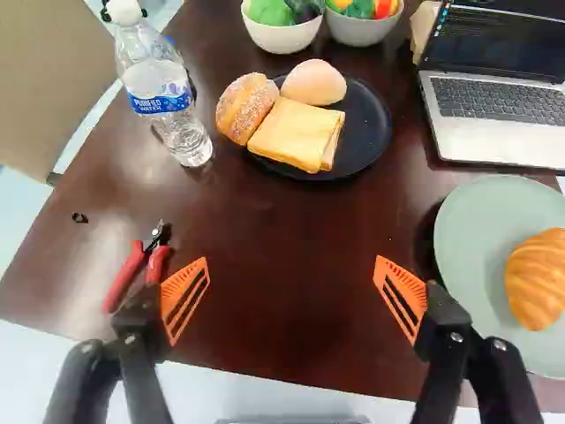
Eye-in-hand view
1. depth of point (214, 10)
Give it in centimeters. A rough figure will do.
52 centimeters.
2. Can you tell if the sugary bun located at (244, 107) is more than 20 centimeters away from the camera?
Yes.
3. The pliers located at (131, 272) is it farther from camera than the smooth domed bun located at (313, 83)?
No.
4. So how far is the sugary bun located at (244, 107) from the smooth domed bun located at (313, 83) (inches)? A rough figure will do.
5 inches.
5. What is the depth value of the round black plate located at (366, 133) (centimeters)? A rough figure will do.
34 centimeters.
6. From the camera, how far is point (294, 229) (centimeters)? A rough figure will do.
28 centimeters.
